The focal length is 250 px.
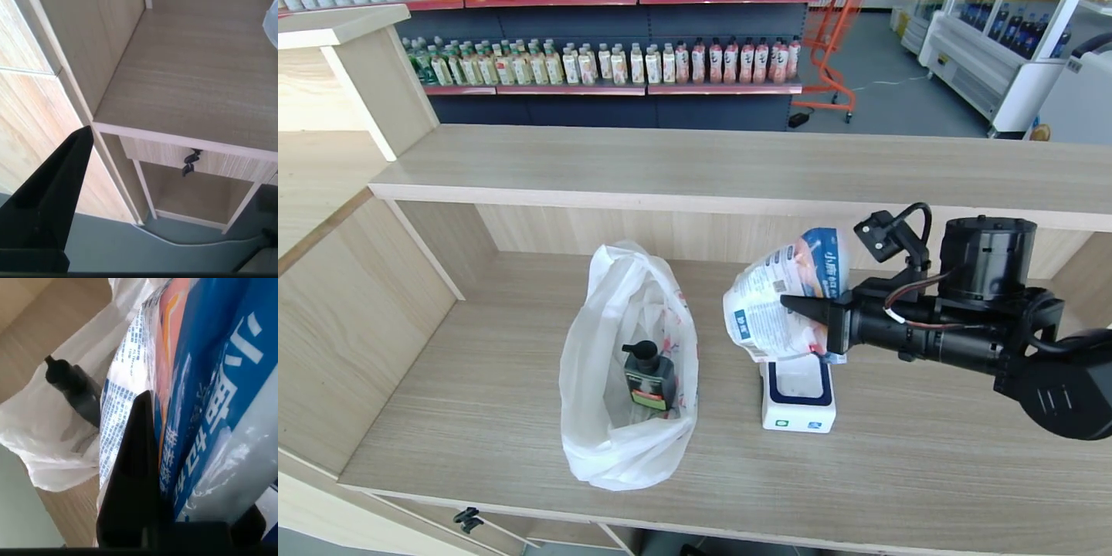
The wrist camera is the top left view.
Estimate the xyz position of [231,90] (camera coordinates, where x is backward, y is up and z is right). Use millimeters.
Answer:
(-410, 82, 155)

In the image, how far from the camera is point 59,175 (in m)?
0.096

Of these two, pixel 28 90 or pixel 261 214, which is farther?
pixel 261 214

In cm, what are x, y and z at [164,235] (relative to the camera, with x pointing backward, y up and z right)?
(-94.5, -36.4, 9.7)

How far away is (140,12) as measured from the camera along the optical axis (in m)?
0.534

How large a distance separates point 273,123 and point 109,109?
0.258 meters

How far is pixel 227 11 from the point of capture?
50.6cm

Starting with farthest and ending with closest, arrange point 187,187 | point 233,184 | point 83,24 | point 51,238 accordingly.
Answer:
point 187,187 → point 233,184 → point 83,24 → point 51,238

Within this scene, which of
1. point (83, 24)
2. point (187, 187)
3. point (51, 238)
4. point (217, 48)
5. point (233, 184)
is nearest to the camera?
point (51, 238)

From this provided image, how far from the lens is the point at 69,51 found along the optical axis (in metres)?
0.318

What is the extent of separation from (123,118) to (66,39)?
0.143m

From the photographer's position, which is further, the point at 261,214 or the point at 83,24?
the point at 261,214

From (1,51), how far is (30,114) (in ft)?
0.401

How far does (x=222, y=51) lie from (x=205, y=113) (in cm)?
14.3

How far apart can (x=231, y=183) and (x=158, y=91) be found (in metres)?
0.575

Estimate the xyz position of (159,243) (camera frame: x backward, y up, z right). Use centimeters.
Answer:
(-93.3, -39.0, 7.8)

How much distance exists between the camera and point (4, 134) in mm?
501

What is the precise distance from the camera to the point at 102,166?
536mm

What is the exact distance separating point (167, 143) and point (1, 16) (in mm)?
271

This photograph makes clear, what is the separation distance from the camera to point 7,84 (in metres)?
0.358

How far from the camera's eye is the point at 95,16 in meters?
0.365

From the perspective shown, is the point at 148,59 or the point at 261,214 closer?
the point at 148,59

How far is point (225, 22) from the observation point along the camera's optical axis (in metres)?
0.492
